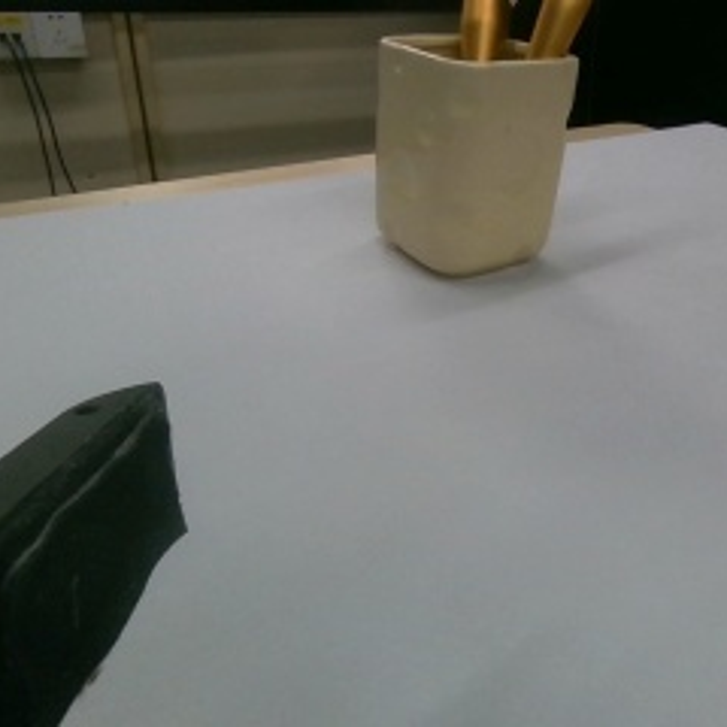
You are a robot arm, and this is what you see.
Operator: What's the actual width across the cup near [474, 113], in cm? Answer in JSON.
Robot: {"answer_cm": 9.8}
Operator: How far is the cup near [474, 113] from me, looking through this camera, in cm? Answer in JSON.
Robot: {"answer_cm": 29.7}
